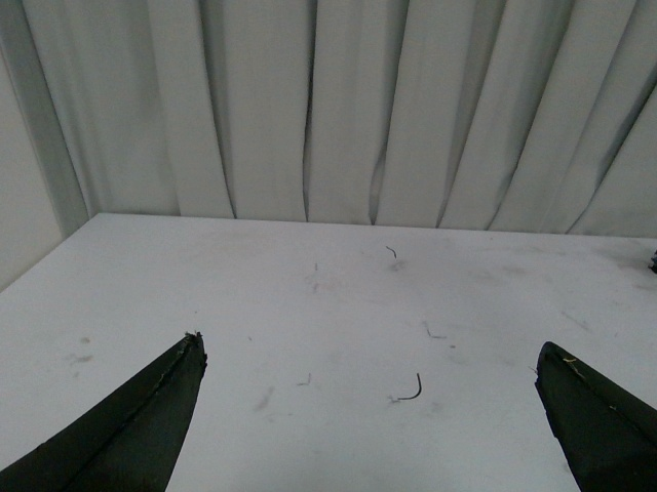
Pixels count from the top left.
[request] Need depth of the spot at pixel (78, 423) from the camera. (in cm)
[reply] 7 centimetres
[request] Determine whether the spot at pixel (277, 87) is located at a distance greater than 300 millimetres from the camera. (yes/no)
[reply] yes
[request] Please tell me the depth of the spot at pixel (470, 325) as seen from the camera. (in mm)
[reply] 497 millimetres
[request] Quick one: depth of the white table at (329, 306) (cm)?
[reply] 52 centimetres
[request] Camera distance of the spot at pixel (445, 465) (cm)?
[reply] 34 centimetres
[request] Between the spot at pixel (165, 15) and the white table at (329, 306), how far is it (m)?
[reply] 0.42 metres
